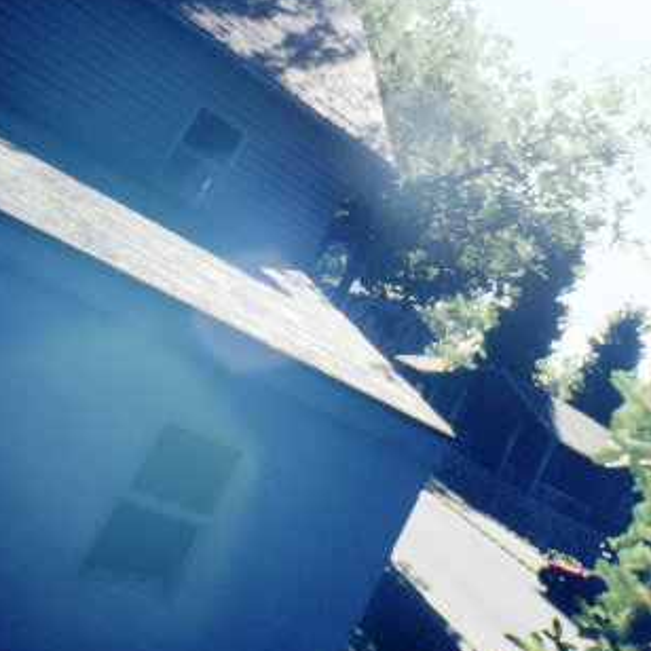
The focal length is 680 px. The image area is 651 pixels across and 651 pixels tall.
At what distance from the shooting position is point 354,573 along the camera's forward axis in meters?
7.57

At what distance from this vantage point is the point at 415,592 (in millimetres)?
11697

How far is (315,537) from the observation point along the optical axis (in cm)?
723

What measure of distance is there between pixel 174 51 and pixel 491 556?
1864 cm

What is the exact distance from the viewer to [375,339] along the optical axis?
70.2 metres

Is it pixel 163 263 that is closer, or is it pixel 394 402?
pixel 163 263

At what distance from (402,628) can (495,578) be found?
9520 millimetres

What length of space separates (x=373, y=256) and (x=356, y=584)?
4697cm

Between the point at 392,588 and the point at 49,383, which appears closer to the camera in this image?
the point at 49,383

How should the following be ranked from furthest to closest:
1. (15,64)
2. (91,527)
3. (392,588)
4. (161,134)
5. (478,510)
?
(478,510)
(392,588)
(161,134)
(15,64)
(91,527)

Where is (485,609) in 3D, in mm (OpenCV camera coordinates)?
(3611, 6208, 16462)

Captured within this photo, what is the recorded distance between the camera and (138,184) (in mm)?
9634

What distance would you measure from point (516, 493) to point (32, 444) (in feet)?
113

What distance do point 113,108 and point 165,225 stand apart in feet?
9.56

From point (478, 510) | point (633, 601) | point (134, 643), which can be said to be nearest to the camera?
point (633, 601)

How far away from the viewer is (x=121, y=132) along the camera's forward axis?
10.0 m

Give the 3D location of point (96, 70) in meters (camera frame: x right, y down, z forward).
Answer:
(-3.41, -3.80, 9.65)

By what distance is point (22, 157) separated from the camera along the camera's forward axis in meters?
6.83

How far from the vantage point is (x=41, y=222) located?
5300 mm

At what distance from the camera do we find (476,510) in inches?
1190

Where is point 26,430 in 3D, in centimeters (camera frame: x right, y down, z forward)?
(-237, 77, 568)

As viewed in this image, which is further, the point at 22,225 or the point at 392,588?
the point at 392,588

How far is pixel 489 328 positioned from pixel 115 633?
152 feet
